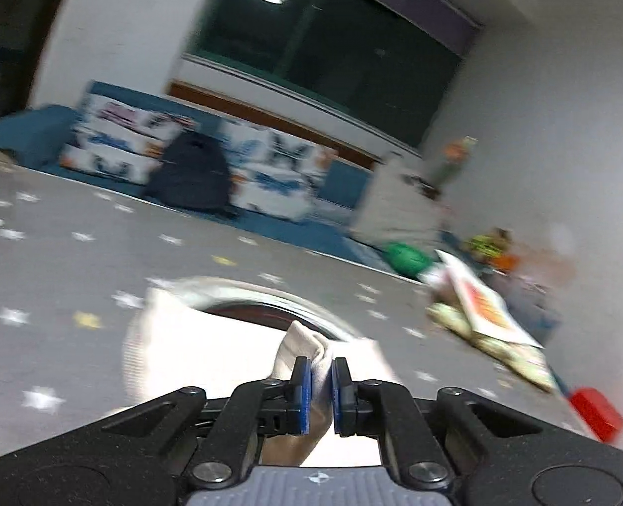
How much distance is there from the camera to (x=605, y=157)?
4.963ft

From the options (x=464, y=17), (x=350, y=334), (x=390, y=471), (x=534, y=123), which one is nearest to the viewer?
(x=390, y=471)

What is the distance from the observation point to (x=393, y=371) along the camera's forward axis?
1.494ft

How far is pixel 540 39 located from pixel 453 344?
2.704 meters

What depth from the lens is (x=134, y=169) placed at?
1.544 m

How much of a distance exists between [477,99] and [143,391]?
3.037m

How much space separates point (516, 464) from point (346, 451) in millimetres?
278

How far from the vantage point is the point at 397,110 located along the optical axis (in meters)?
2.898

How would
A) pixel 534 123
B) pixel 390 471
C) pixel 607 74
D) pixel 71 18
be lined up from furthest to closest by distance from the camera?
pixel 534 123
pixel 607 74
pixel 71 18
pixel 390 471

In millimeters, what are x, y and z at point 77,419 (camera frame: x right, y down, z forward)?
(-174, 118, 211)

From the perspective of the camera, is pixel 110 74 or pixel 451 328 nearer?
pixel 451 328

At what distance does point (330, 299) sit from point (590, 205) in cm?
181.8

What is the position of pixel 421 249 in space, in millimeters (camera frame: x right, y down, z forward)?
(672, -27, 2199)

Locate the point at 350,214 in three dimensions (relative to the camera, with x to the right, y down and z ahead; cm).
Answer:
(23.0, -22.7, 219.3)

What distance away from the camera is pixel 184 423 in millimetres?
74

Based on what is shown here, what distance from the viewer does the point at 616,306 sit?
1315 mm

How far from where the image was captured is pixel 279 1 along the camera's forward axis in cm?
225.8

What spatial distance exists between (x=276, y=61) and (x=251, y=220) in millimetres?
1481

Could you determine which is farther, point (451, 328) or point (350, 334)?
point (451, 328)

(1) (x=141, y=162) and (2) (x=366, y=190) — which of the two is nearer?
(1) (x=141, y=162)

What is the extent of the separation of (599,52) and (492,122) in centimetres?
102.3

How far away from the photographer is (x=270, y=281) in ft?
1.763

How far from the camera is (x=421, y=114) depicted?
9.723ft
